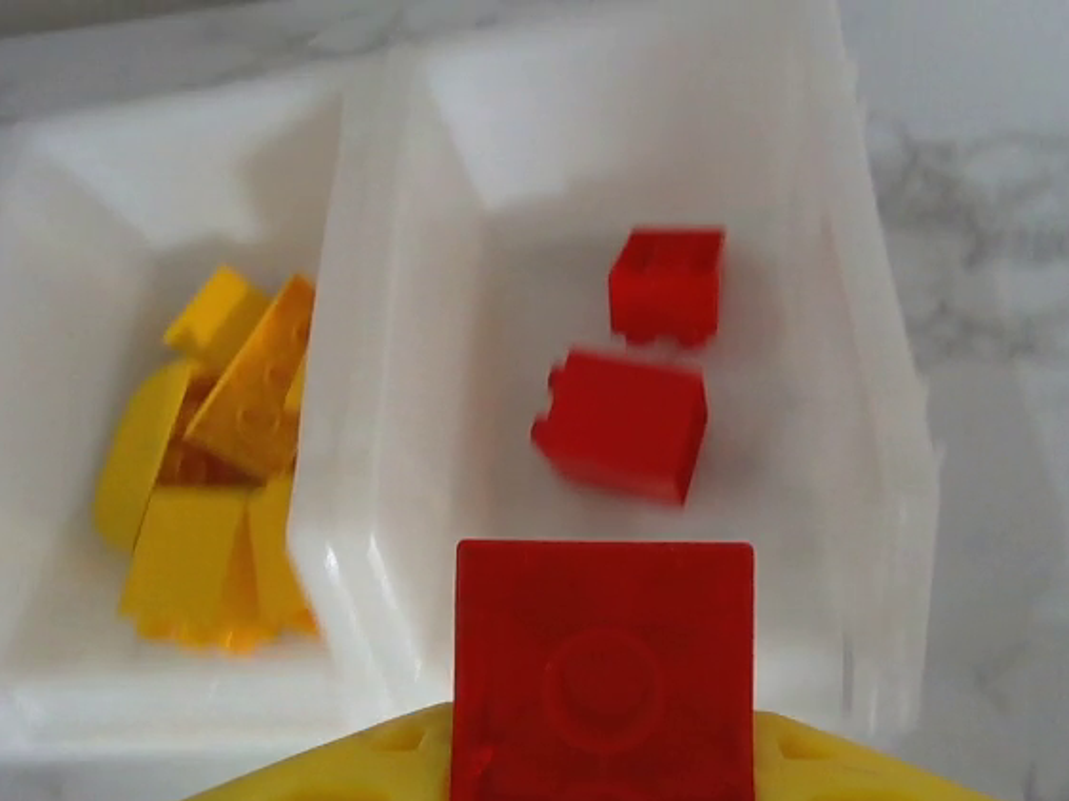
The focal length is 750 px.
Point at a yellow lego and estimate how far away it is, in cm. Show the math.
Pixel: (282, 600)
Endpoints: (266, 486), (289, 627)
Size in pixels = √((289 − 266)² + (627 − 486)²) = 143 px
Actual size ≈ 4.1 cm
Depth = focal length × actual size ÷ size in pixels = 750 × 4.1 ÷ 143 = 21.5 cm
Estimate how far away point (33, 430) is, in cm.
21.3
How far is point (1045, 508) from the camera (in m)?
0.21
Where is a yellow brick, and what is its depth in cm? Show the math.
Pixel: (213, 324)
Endpoints: (190, 357), (246, 283)
Size in pixels = √((246 − 190)² + (357 − 283)²) = 93 px
Actual size ≈ 3.1 cm
Depth = focal length × actual size ÷ size in pixels = 750 × 3.1 ÷ 93 = 25.0 cm
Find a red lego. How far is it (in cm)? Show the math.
Pixel: (603, 760)
Endpoints: (453, 726), (752, 726)
Size in pixels = 752 − 453 = 299 px
Actual size ≈ 2.8 cm
Depth = focal length × actual size ÷ size in pixels = 750 × 2.8 ÷ 299 = 7.0 cm
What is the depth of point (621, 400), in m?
0.20
